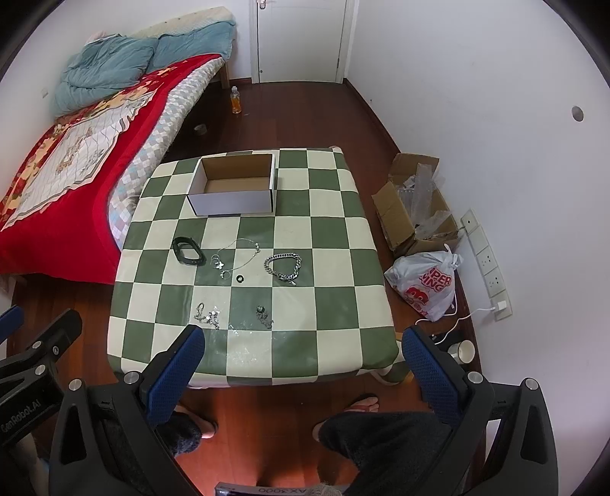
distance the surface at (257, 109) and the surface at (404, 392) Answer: 79.0 in
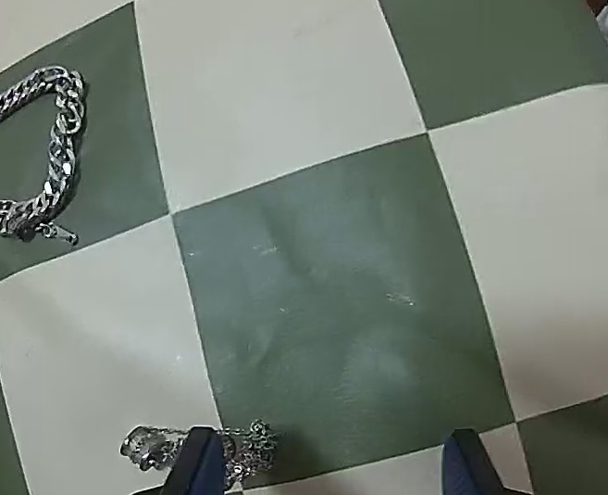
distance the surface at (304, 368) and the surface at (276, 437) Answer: 0.8 in
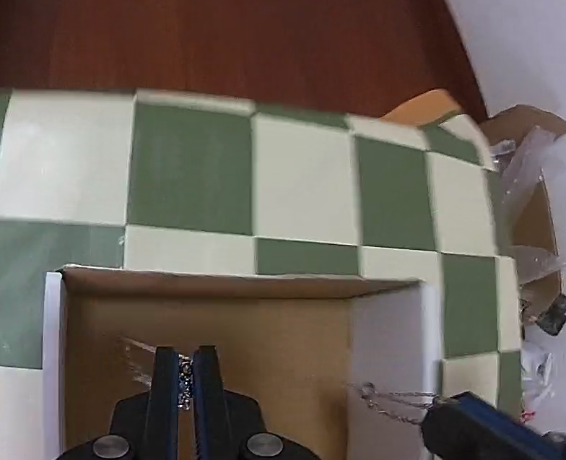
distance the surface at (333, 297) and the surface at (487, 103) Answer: 38.3 in
